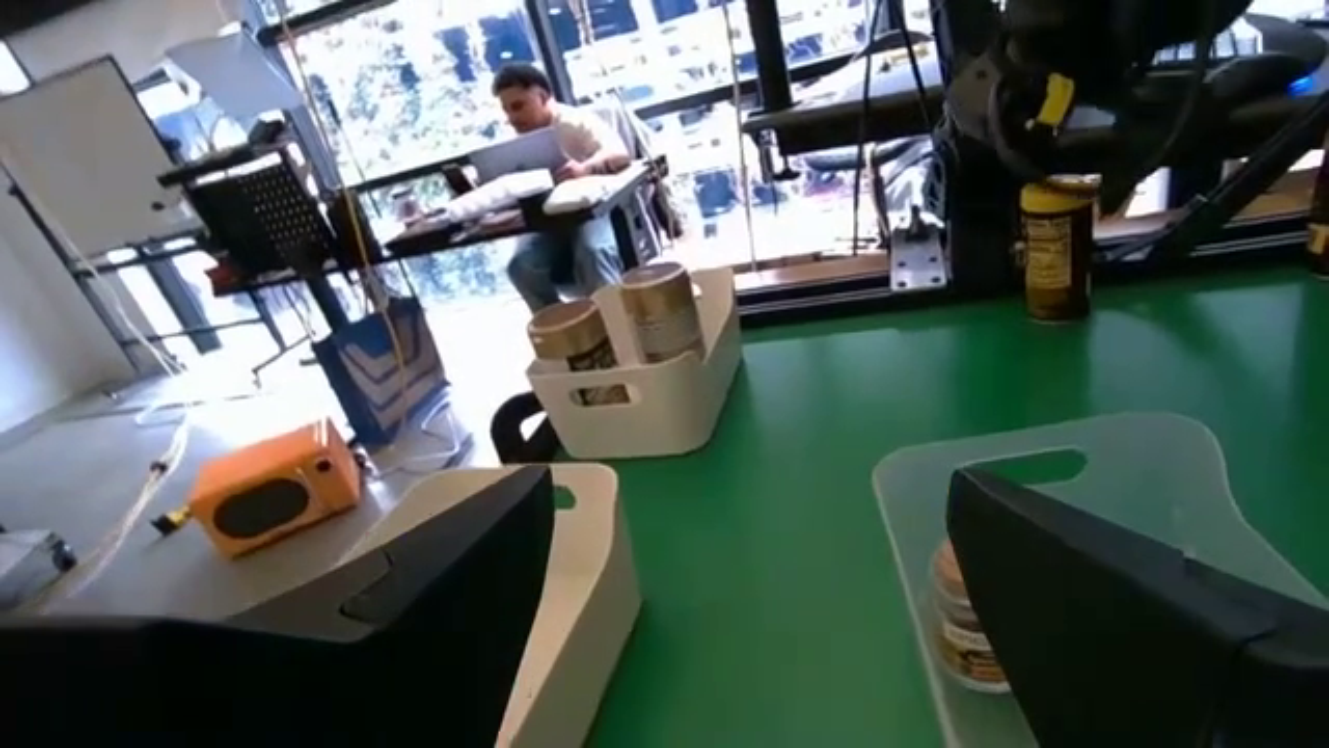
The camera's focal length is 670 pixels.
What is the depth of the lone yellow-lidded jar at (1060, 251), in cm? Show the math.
Actual size: about 11.5 cm
Edge pixels: (1060, 177), (1060, 321)
Size in pixels = 321 - 177 = 144 px
Depth = focal length * actual size / size in pixels = 670 * 11.5 / 144 = 53.5 cm
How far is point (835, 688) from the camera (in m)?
0.309
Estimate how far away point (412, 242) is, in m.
2.183
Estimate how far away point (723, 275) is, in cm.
60.4
